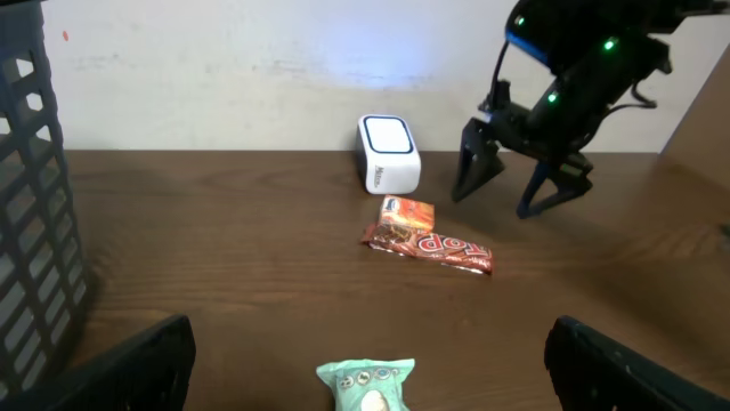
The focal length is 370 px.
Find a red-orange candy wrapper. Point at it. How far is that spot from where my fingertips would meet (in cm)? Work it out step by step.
Where the fingertips would meet: at (363, 337), depth ≈ 9.5 cm
Red-orange candy wrapper: at (396, 239), depth ≈ 48.3 cm
Ahead = object depth − fingertip depth = 48.3 − 9.5 = 38.8 cm
Right of the fingertips ≈ 3.8 cm
Down from the fingertips ≈ 0.9 cm
Straight-line distance = √(ahead² + right² + down²) = √(38.8² + 3.8² + 0.9²) = 39.0 cm
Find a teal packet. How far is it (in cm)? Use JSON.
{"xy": [363, 381], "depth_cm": 30.2}
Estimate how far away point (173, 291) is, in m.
0.38
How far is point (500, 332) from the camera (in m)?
0.40
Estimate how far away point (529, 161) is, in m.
0.78
